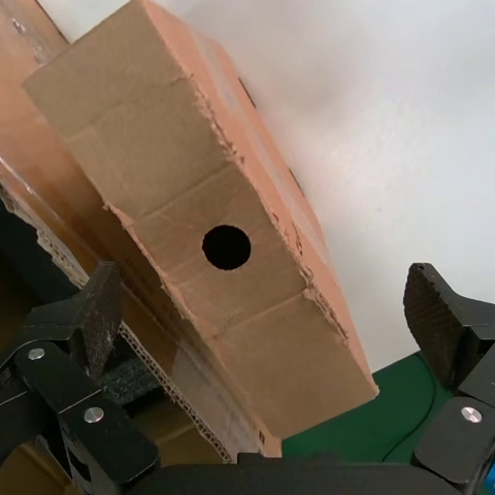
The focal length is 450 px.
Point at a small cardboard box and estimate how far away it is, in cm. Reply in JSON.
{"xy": [142, 98], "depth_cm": 15.3}
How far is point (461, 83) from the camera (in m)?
0.365
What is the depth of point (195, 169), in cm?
16.1
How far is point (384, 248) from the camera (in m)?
0.432
